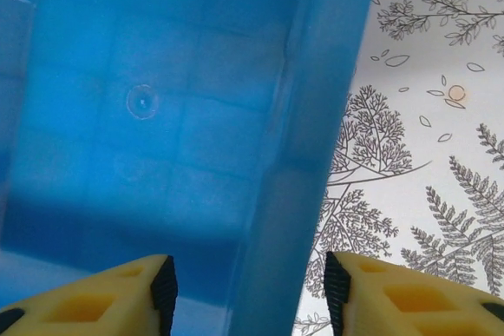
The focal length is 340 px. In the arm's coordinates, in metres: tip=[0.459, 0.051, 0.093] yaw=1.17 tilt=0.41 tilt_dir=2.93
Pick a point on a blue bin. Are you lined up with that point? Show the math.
Blue bin: at (160, 75)
Going straight down, the gripper lands at: (261, 206)
Error right in the picture: about -0.048 m
Error up in the picture: about 0.065 m
Picture right, in the arm's axes = (cos(yaw), sin(yaw)) = (cos(1.17), sin(1.17)) = (0.390, 0.921)
Picture up, in the arm's axes = (-sin(yaw), cos(yaw)) = (-0.921, 0.390)
Move = error right * picture right + error up * picture up = -0.048 * (0.390, 0.921) + 0.065 * (-0.921, 0.390) = (-0.079, -0.019) m
Target = tip + move = (0.459, 0.051) + (-0.079, -0.019) = (0.380, 0.032) m
Length of the move = sqrt((-0.079)^2 + (-0.019)^2) = 0.081 m
Lined up (within 0.02 m)? 0.081 >= 0.02, so no
